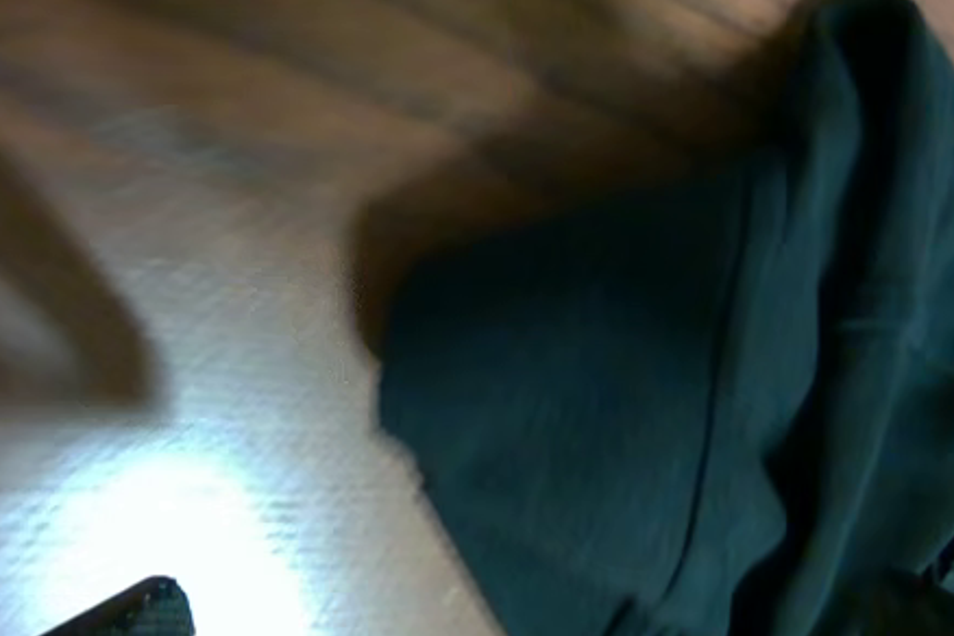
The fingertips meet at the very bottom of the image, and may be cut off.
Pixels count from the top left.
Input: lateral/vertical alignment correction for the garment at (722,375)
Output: Right: 3.6 cm, then up: 1.7 cm.
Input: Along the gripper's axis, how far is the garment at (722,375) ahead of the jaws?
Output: 3.6 cm.
